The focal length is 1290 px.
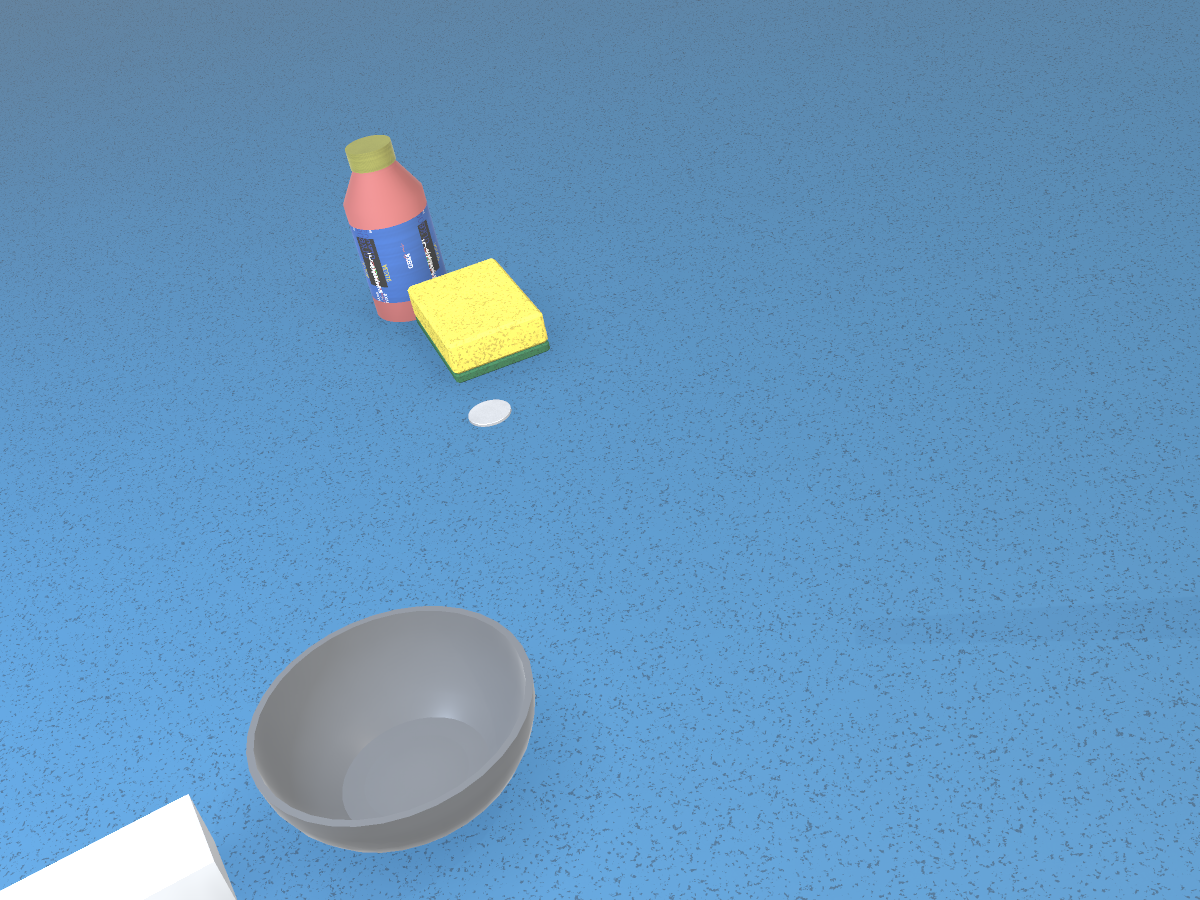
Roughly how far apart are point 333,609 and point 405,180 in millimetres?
320

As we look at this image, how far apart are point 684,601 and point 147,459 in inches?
14.70

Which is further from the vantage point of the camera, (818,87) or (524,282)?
(818,87)

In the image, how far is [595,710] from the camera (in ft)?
1.812

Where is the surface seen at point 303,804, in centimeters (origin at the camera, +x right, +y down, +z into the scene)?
(-11.8, 14.1, 51.5)

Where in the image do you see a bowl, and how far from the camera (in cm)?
(394, 728), 55.8 cm

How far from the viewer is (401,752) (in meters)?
0.547

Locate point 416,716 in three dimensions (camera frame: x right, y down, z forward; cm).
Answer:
(-8.0, 11.6, 56.1)

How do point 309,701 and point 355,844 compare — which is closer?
point 355,844

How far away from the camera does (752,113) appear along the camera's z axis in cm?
106.3

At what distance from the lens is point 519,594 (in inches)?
24.53

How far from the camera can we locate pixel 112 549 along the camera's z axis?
71.6 centimetres

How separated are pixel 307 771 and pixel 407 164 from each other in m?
0.690

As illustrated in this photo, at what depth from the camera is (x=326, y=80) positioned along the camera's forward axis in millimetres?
1343

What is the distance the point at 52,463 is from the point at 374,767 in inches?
14.97

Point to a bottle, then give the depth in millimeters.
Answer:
(390, 226), 833 millimeters

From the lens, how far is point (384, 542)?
2.219 feet

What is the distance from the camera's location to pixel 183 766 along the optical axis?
56.9 cm

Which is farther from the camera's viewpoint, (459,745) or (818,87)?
(818,87)
